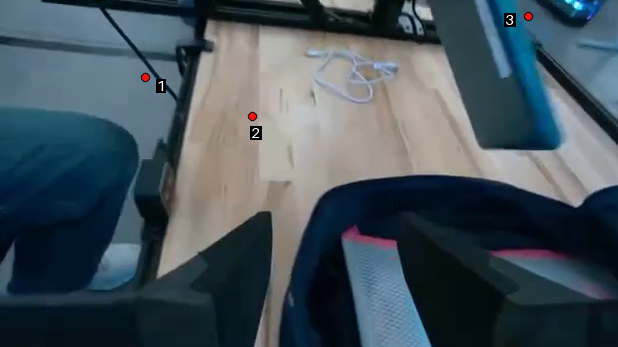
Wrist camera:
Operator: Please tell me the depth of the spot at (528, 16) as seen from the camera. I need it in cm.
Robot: 281.2
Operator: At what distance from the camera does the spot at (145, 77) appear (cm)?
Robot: 156.7
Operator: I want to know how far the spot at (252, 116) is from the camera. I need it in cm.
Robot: 47.7
